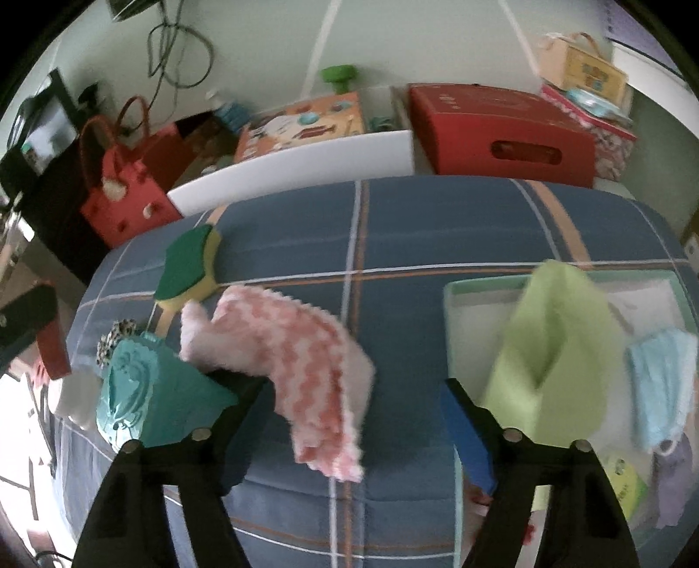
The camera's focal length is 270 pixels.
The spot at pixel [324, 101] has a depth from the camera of 15 inches.
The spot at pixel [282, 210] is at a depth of 12 inches.
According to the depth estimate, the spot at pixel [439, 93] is 14 inches from the camera.
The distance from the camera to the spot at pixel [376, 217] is 10 inches.
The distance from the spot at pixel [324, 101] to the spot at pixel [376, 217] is 12 inches.
